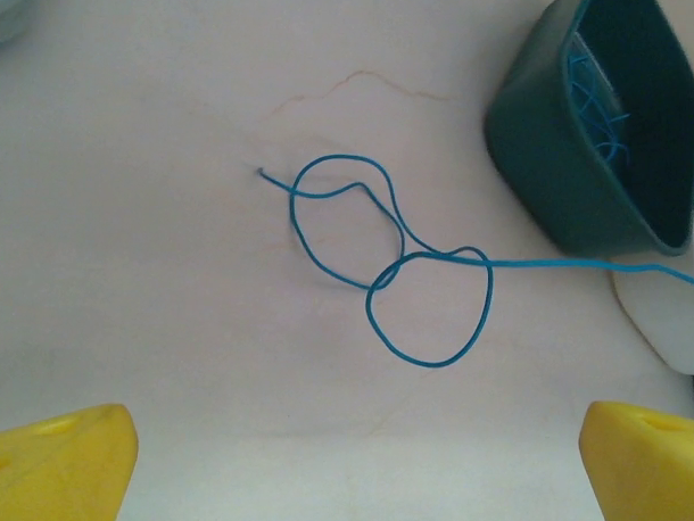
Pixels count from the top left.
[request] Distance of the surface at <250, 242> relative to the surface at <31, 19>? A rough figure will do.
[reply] 11 centimetres
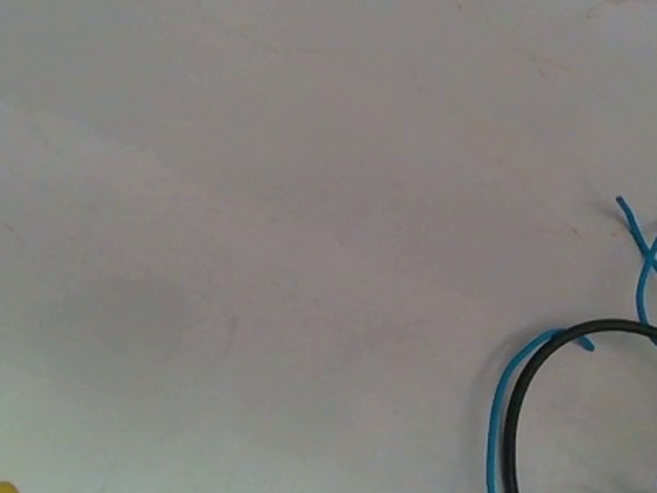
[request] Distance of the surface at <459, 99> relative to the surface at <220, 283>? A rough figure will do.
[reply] 8 centimetres
